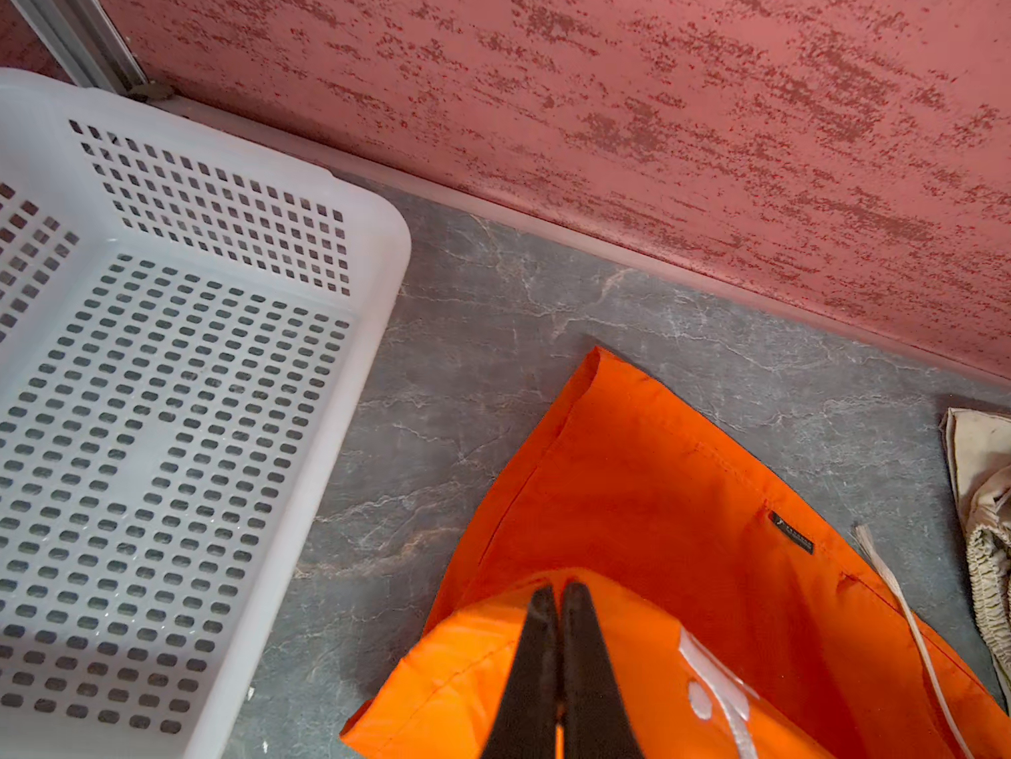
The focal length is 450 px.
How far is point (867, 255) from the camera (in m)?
0.422
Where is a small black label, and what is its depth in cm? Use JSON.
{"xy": [797, 537], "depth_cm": 38.9}
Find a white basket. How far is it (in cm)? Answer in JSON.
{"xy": [160, 275], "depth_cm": 33.5}
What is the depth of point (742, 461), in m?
0.400
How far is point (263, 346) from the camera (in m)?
0.336
